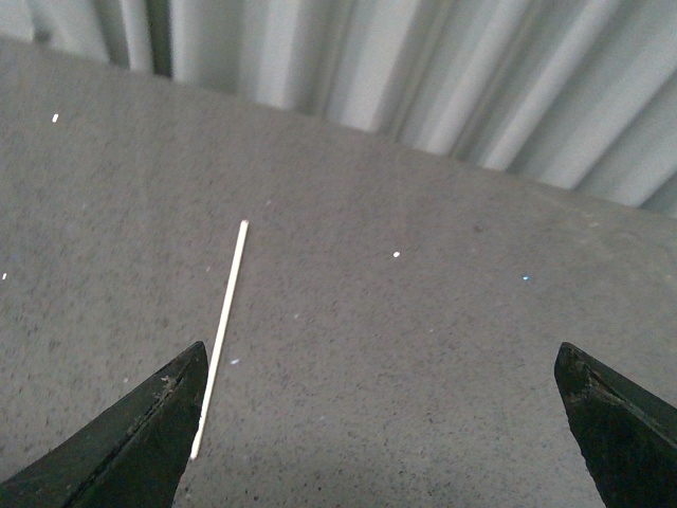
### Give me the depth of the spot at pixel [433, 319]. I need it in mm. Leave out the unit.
418

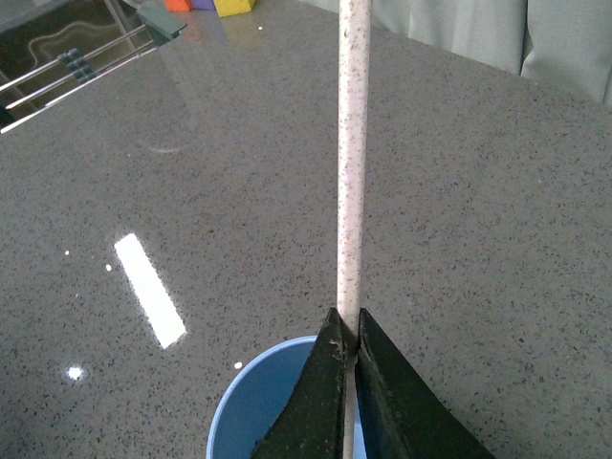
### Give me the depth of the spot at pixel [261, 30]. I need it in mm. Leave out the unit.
623

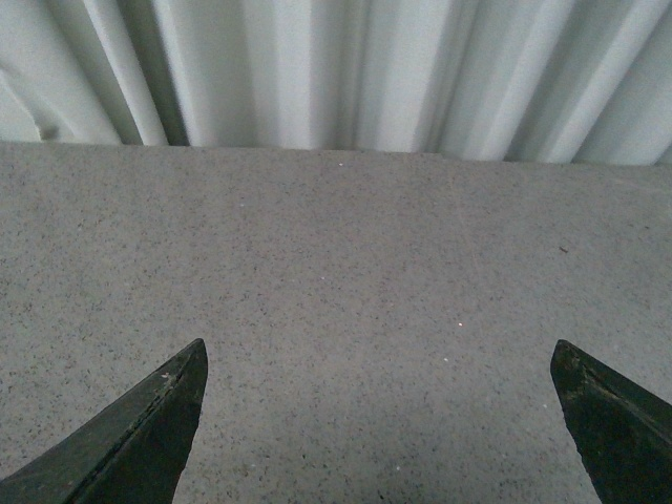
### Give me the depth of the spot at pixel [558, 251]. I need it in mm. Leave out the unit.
447

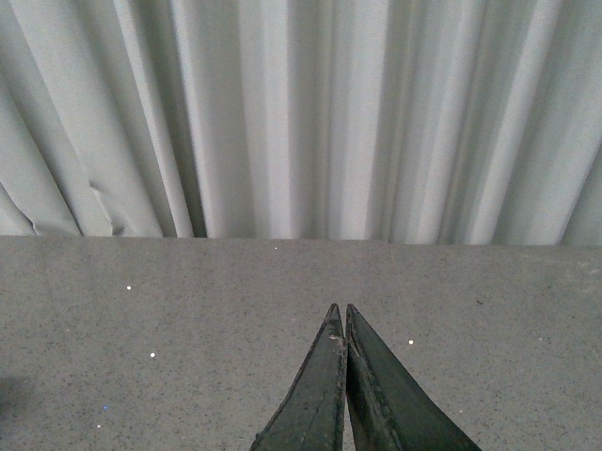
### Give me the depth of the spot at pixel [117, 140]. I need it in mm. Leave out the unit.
590

